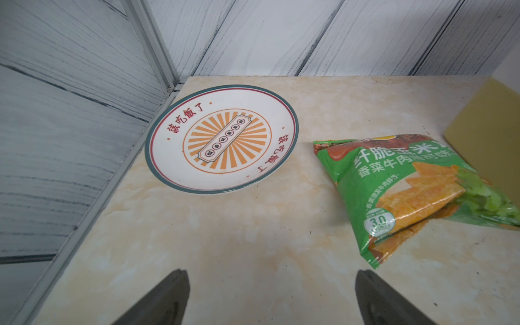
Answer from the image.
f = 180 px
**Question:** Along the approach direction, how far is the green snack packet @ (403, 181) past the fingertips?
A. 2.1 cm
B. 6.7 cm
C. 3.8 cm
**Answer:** B

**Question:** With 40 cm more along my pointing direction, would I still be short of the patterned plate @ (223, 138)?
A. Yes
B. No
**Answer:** B

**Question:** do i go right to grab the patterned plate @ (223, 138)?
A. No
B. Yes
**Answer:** A

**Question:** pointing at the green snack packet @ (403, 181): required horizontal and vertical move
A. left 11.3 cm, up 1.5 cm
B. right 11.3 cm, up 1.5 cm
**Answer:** B

